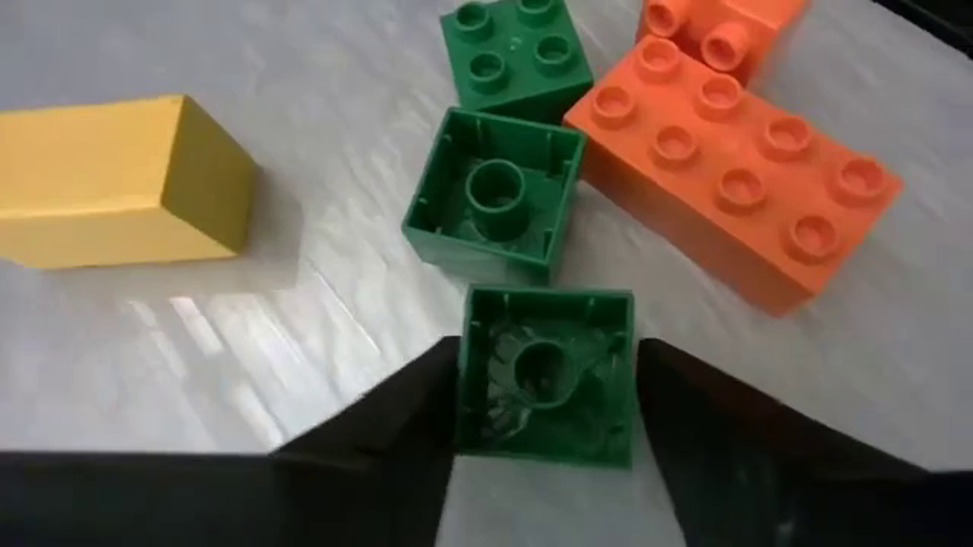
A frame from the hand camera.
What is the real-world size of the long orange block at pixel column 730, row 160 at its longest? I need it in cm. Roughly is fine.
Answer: ~6 cm
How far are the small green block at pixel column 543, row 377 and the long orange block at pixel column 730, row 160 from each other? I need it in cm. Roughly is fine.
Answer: ~6 cm
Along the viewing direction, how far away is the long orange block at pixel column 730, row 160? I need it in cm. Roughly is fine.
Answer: ~10 cm
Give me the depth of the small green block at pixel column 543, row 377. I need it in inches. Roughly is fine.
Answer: ~4 in
